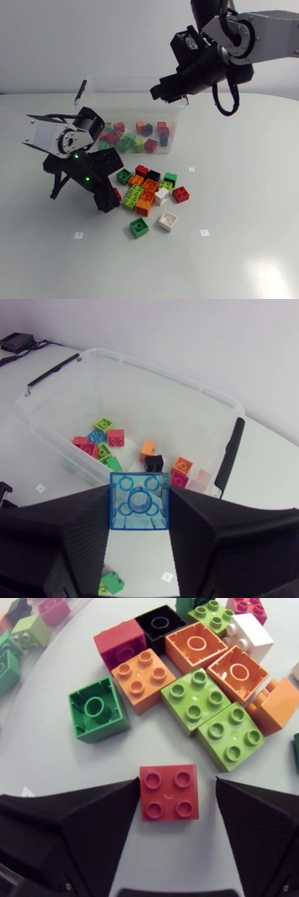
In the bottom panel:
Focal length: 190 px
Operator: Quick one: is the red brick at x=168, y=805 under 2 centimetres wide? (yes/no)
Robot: No
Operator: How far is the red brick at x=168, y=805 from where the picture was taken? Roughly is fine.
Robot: 10 centimetres
